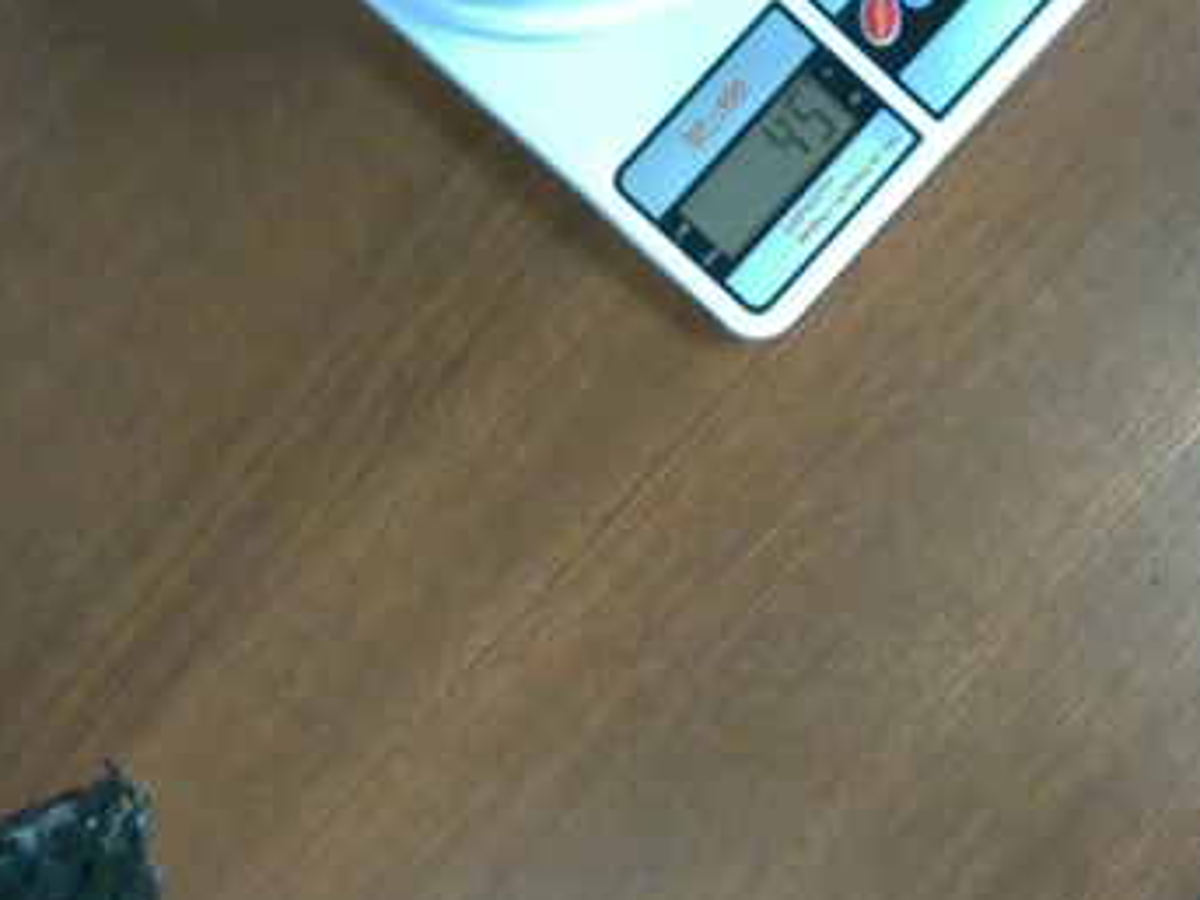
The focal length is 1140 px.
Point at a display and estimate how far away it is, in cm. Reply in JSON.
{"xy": [799, 138], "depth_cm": 31.0}
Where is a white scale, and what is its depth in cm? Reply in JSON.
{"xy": [743, 78], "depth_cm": 30.9}
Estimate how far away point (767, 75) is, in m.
0.309
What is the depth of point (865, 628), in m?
0.319
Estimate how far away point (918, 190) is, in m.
0.326
